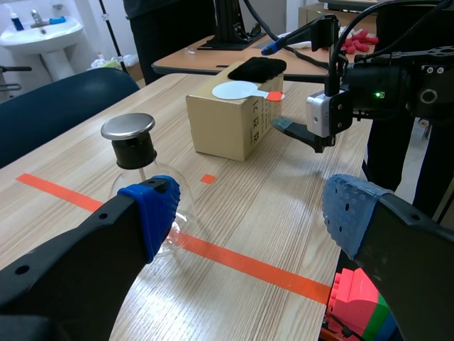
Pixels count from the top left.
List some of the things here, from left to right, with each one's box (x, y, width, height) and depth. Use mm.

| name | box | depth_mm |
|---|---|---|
| dark blue chair | [0, 68, 139, 100] | 588 |
| white sink | [0, 16, 83, 38] | 1955 |
| blue bottle | [4, 4, 20, 27] | 2000 |
| silver faucet | [31, 9, 18, 25] | 2085 |
| clear glass bottle | [101, 113, 98, 143] | 244 |
| beige cardboard box | [126, 63, 17, 18] | 2177 |
| beige cardboard box | [186, 62, 97, 99] | 430 |
| black monitor stand | [198, 0, 67, 50] | 1058 |
| black brush | [228, 58, 59, 25] | 466 |
| red plastic block | [326, 269, 52, 66] | 226 |

